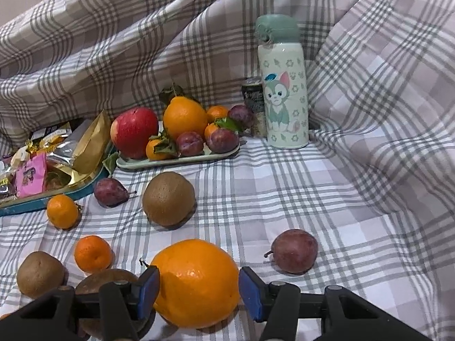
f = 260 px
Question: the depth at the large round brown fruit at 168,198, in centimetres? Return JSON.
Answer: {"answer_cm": 26.4}

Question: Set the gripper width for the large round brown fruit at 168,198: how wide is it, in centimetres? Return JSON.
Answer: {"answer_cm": 5.4}

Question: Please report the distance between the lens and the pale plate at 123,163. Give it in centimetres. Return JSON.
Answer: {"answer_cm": 38.1}

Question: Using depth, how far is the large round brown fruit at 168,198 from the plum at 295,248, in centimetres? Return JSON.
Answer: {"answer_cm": 13.4}

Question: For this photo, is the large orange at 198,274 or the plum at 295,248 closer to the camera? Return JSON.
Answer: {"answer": "large orange"}

